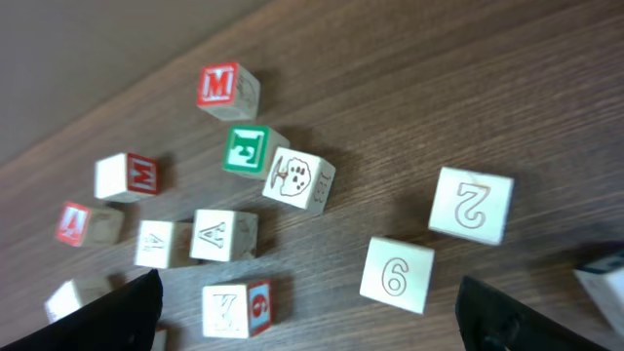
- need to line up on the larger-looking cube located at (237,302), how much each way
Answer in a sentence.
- To aim the arm at the larger-looking cube located at (237,302), jog it 41 millimeters left and 70 millimeters down.
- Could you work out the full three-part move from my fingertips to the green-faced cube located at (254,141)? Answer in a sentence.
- Relative to the gripper's fingertips, the green-faced cube located at (254,141) is positioned 34 millimeters left, 8 millimeters up and 116 millimeters forward.
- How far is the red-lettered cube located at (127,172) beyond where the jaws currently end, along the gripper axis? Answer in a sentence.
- Ignoring sideways offset, the red-lettered cube located at (127,172) is ahead of the fingertips along the tool axis by 143 millimeters.
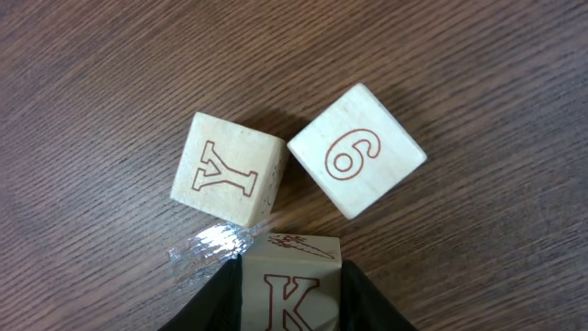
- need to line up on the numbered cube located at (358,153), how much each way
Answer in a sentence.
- To aim the arm at the numbered cube located at (358,153), jog it 20 millimeters right and 38 millimeters up.
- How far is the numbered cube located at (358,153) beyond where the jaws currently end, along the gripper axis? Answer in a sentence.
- Ignoring sideways offset, the numbered cube located at (358,153) is ahead of the fingertips along the tool axis by 9 millimeters.
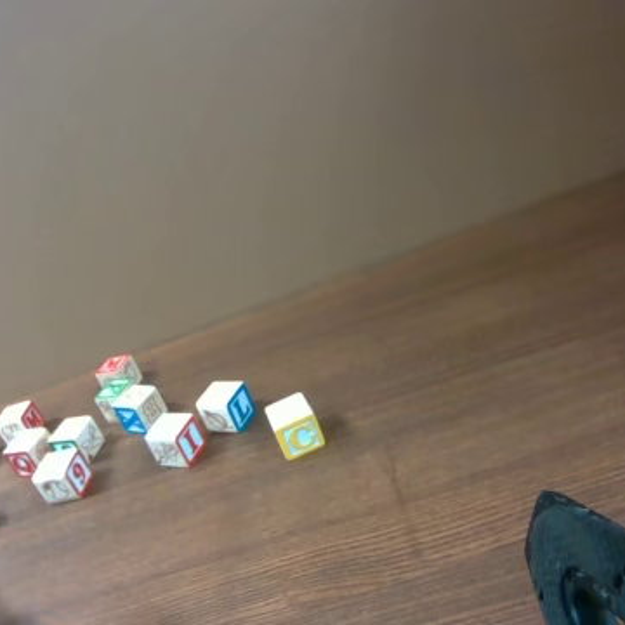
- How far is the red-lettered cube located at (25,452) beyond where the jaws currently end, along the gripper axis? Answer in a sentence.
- Ignoring sideways offset, the red-lettered cube located at (25,452) is ahead of the fingertips along the tool axis by 317 millimeters.
